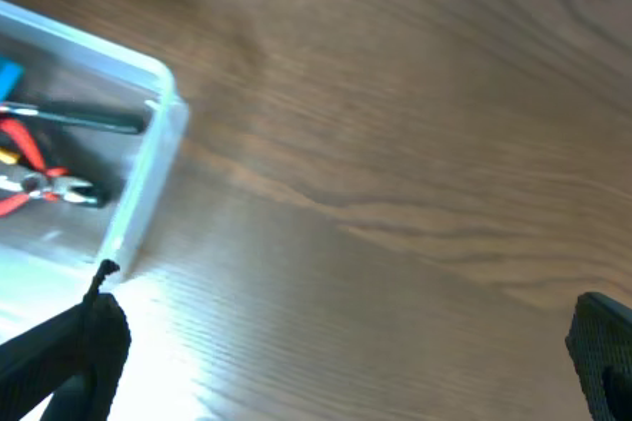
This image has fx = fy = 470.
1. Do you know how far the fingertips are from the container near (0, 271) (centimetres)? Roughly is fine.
About 40 cm from the container near (0, 271).
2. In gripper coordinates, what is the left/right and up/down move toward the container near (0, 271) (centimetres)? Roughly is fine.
Move 28 cm to the left and 16 cm down.
